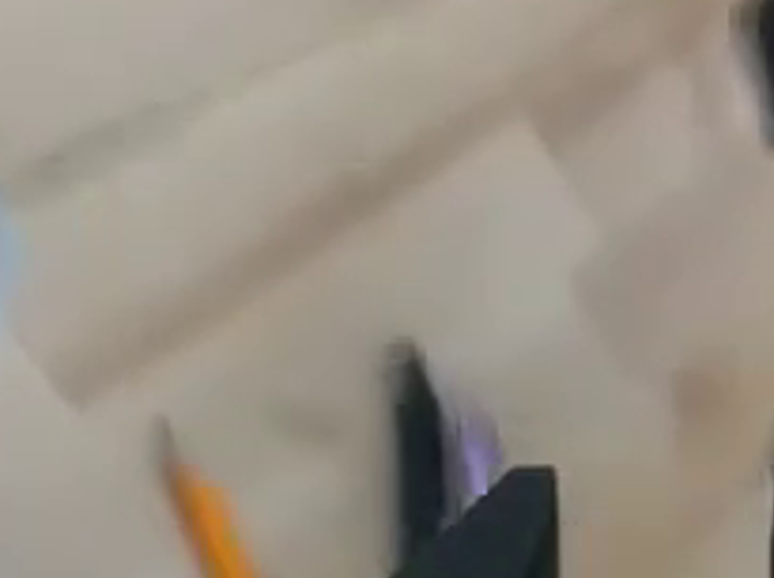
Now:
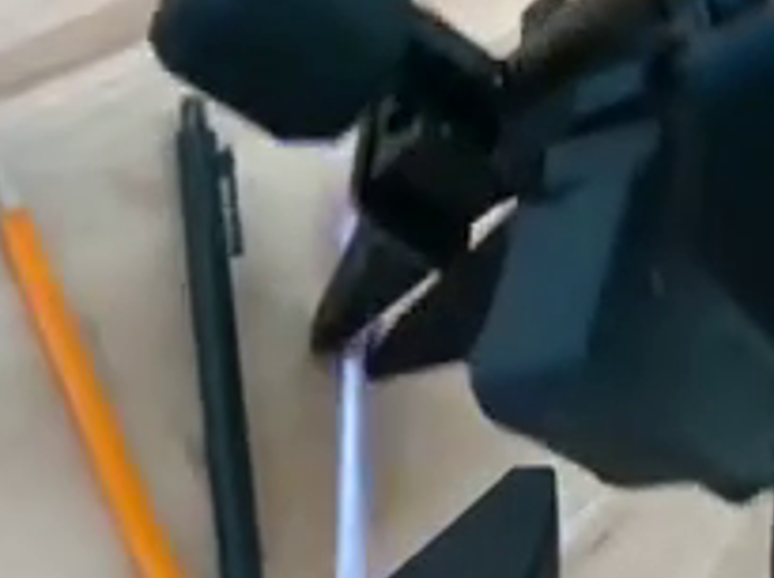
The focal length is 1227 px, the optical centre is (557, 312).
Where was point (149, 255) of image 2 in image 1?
[323, 493]
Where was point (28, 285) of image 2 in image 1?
[208, 555]
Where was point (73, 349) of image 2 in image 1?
out of view
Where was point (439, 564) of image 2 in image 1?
on the gripper
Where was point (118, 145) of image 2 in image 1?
[292, 377]
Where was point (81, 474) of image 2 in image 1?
out of view
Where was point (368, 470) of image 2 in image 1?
out of view
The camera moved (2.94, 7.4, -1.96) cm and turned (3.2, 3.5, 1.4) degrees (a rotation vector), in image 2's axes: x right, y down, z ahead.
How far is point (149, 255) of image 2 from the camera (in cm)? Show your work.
Match in image 1: (323, 493)
Lens distortion: small
With the camera's turn undone = (323, 493) rotated by (-3.2, -3.5, -1.4) degrees = (247, 573)
Parallax in y = 573 - 255 = 318 px
Pixels from centre = 573 - 312 = 261 px
Depth = (focal length * move down - pixels from centre * move ahead) / parallax = (1227 * 7.4 - 261 * (-1.96)) / 318 = (9079.8 - (-511.56)) / 318 = 9591.36 / 318 = 30.2 cm
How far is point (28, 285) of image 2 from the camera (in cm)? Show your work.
Match in image 1: (208, 555)
Lens distortion: small
With the camera's turn undone = (208, 555) rotated by (-3.2, -3.5, -1.4) degrees = (127, 642)
Parallax in y = 642 - 285 = 357 px
Pixels from centre = 642 - 312 = 330 px
Depth = (focal length * move down - pixels from centre * move ahead) / parallax = (1227 * 7.4 - 330 * (-1.96)) / 357 = (9079.8 - (-646.8)) / 357 = 9726.6 / 357 = 27.2 cm
